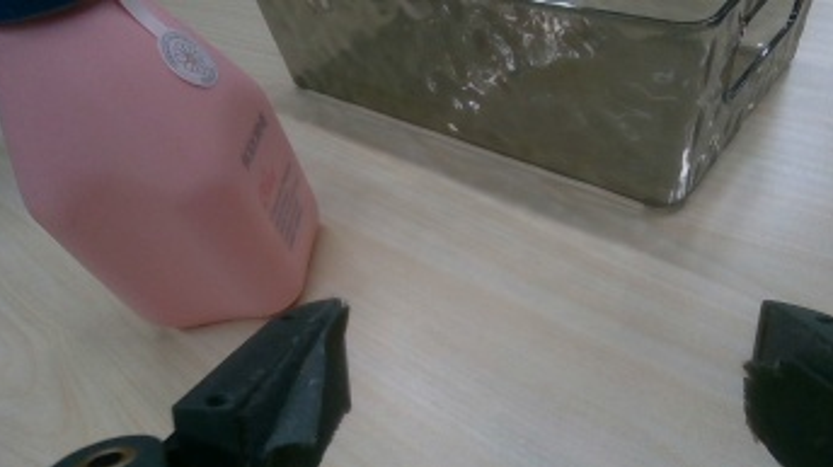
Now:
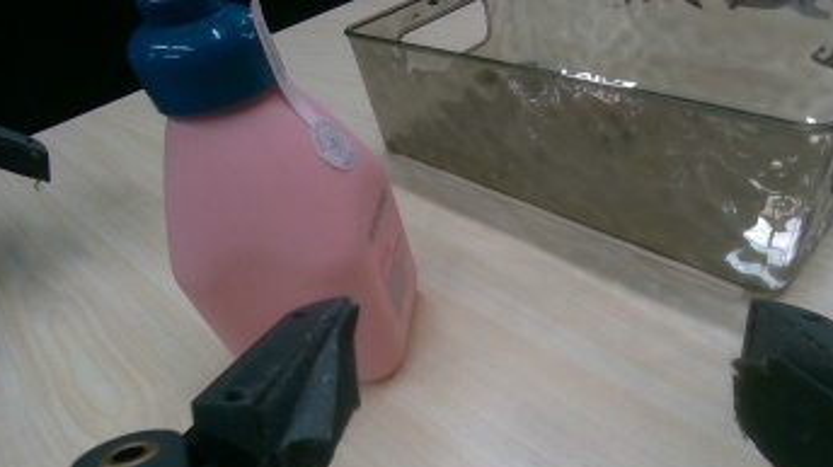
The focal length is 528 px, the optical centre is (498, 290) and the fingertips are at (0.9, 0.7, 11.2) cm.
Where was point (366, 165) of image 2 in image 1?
[236, 85]
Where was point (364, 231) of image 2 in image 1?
[236, 154]
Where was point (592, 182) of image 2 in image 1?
[492, 104]
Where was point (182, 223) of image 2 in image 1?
[23, 148]
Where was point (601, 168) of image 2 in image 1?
[498, 87]
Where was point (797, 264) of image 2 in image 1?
[694, 177]
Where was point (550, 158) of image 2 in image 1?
[449, 80]
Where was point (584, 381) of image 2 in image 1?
[483, 302]
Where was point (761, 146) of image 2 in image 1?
[641, 49]
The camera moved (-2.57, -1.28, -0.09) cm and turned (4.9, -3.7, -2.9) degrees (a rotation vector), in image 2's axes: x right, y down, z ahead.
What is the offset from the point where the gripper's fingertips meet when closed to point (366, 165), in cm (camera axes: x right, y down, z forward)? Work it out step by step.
Same point in image 1: (236, 85)
Lens distortion: small
With the camera's turn undone = (236, 85) rotated by (-4.9, 3.7, 2.9) degrees = (293, 129)
Shift in x = 293 − 366 = -73 px
Pixels from centre = 293 − 498 = -205 px
Depth = (focal length × move right − pixels from centre × move ahead) / shift = (528 × (-2.57) − (-205) × (-0.09)) / (-73) = (-1356.96 − 18.45) / (-73) = -1375.41 / (-73) = 18.8 cm
Right of the camera = (x − centre x) × depth / focal length = (366 − 498) × 18.8 / 528 = -4.7 cm
Down from the camera = (y − centre y) × depth / focal length = (165 − 290) × 18.8 / 528 = -4.5 cm
Offset = (right, down, depth) − fingertips = (-4.7, -4.5, 18.8) − (0.9, 0.7, 11.2) = (-5.6, -5.2, 7.6) cm
Between the fingers? no
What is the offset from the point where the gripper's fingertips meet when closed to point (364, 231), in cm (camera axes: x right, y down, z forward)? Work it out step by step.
Same point in image 1: (236, 154)
Lens distortion: small
With the camera's turn undone = (236, 154) rotated by (-4.9, 3.7, 2.9) degrees = (287, 193)
Shift in x = 287 − 364 = -77 px
Pixels from centre = 287 − 498 = -211 px
Depth = (focal length × move right − pixels from centre × move ahead) / shift = (528 × (-2.57) − (-211) × (-0.09)) / (-77) = (-1356.96 − 18.99) / (-77) = -1375.95 / (-77) = 17.9 cm
Right of the camera = (x − centre x) × depth / focal length = (364 − 498) × 17.9 / 528 = -4.5 cm
Down from the camera = (y − centre y) × depth / focal length = (231 − 290) × 17.9 / 528 = -2.0 cm
Offset = (right, down, depth) − fingertips = (-4.5, -2.0, 17.9) − (0.9, 0.7, 11.2) = (-5.4, -2.7, 6.7) cm
Between the fingers? no
